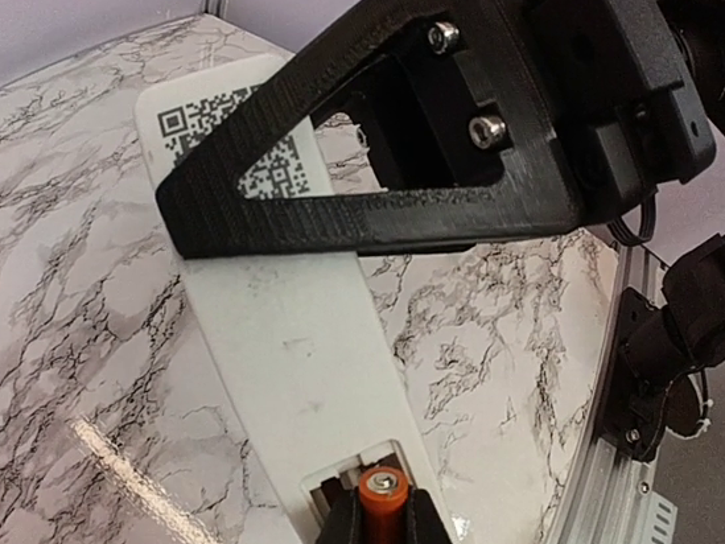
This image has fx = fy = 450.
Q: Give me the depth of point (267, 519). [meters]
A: The estimated depth of point (267, 519) from the camera is 0.224 meters.
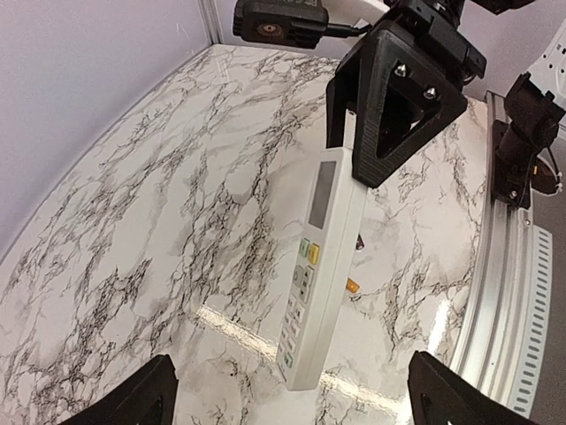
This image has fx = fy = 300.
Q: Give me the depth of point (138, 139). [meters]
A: The estimated depth of point (138, 139) from the camera is 0.510 meters.
